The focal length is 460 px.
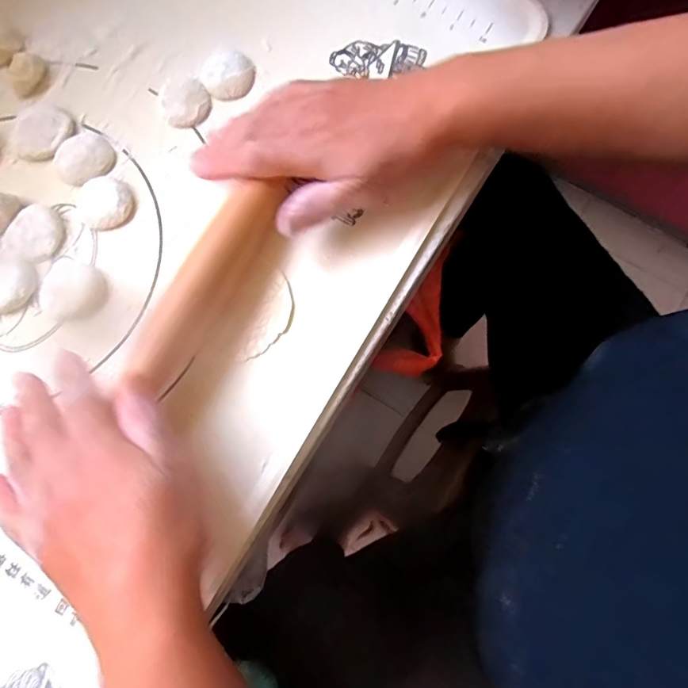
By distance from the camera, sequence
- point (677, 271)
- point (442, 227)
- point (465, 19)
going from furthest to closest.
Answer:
1. point (677, 271)
2. point (465, 19)
3. point (442, 227)

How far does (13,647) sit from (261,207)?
0.965 feet

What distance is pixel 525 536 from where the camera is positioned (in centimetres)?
25.7

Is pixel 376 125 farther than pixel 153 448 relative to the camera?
Yes

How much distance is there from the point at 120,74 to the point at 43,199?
10.9cm

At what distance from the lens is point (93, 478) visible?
0.715ft

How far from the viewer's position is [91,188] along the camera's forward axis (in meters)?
0.317

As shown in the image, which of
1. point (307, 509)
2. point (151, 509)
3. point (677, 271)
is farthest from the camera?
point (677, 271)

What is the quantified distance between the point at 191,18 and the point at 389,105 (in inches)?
7.95

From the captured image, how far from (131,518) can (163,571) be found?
0.027m

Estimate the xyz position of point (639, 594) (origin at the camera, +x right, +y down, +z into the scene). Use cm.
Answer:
(13.5, 11.4, 21.0)

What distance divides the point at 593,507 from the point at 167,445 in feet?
0.717

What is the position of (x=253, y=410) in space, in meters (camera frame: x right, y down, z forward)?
(-0.056, 0.042, 0.286)

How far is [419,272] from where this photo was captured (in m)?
0.302

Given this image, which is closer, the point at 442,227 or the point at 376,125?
the point at 376,125

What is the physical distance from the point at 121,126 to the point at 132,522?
279mm

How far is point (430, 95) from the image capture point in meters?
0.258

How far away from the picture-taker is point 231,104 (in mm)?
332

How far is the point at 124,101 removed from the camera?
0.337m

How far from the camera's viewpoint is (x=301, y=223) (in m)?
0.275

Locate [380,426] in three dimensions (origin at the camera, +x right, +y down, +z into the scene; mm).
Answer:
(87, 196, 1090)

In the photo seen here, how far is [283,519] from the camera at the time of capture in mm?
1028

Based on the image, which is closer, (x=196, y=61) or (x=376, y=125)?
(x=376, y=125)
